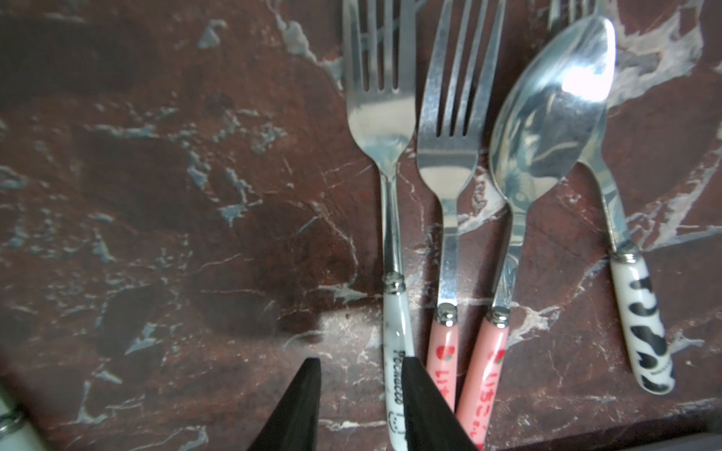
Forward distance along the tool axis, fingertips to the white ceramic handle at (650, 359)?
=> About 1.6 centimetres, forward only.
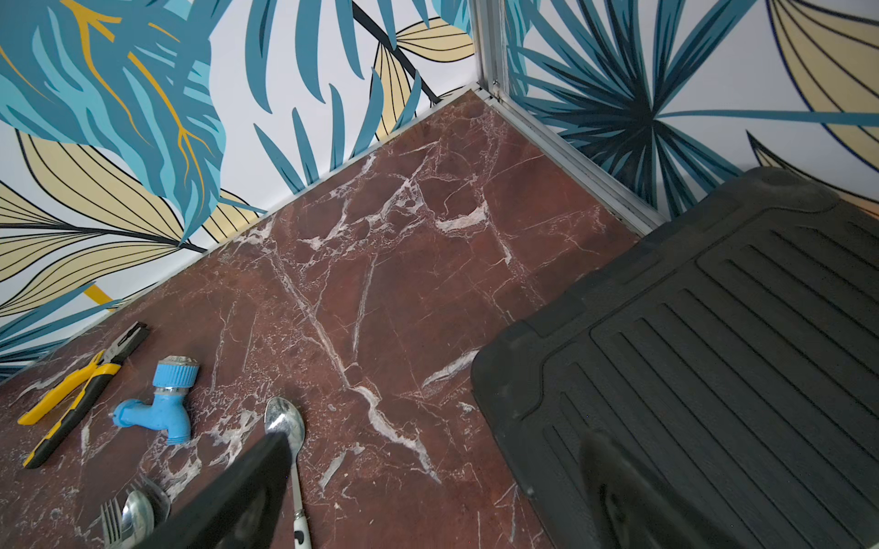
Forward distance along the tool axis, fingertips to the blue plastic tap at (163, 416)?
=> About 16.2 centimetres, forward only.
